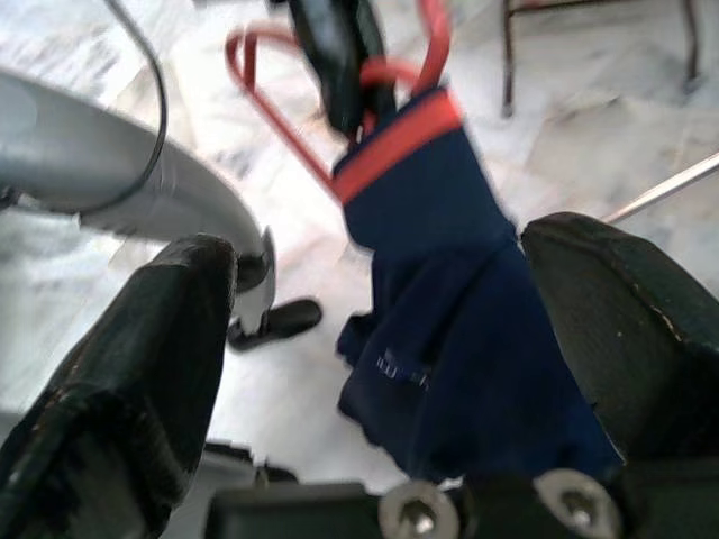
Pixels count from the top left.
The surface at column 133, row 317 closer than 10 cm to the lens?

yes

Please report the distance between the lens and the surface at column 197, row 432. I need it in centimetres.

approx. 7 cm

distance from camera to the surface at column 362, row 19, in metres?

approx. 0.21 m

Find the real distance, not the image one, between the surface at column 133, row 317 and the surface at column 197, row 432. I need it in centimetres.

approx. 2 cm

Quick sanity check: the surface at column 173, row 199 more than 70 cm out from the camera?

no

